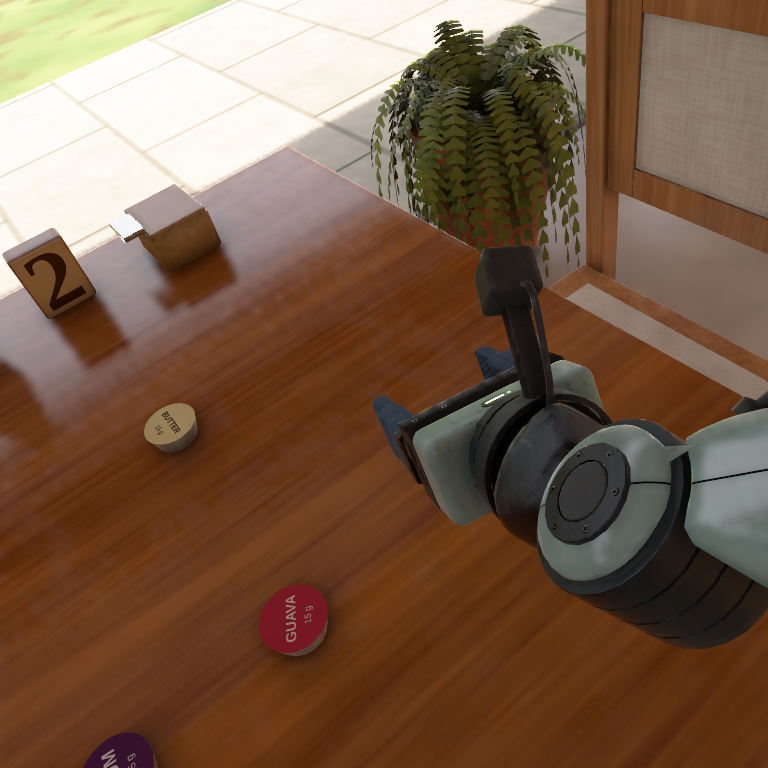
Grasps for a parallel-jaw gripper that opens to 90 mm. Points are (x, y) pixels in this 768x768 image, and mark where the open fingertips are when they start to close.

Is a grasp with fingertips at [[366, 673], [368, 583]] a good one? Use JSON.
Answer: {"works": false, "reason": "misses"}

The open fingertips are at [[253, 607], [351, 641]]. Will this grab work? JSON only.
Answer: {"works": true}

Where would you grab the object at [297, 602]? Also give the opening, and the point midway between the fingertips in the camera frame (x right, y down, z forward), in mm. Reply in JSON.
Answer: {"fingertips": [[255, 660], [341, 594]], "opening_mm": 67, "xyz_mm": [-55, 156, 447]}

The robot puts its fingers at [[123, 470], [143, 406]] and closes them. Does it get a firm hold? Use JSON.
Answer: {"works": false, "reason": "misses"}

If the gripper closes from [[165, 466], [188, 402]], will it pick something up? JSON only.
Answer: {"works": true}

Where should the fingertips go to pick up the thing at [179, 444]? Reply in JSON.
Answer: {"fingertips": [[141, 454], [209, 412]]}

